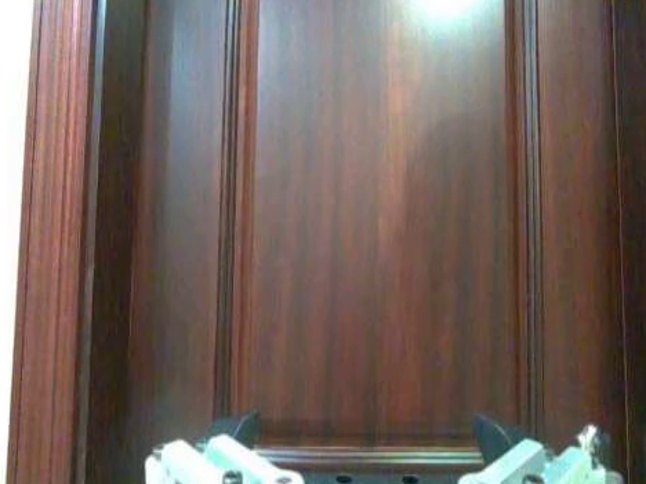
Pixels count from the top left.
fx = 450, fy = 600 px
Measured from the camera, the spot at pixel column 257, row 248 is 61.7 centimeters away.
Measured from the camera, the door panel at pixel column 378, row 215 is 61.6 centimeters away.
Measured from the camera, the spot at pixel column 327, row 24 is 65.7 centimeters away.
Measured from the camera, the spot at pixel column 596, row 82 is 62.3 centimeters away.
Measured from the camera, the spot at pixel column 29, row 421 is 49.7 centimeters away.
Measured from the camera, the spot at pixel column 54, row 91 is 54.4 centimeters away.
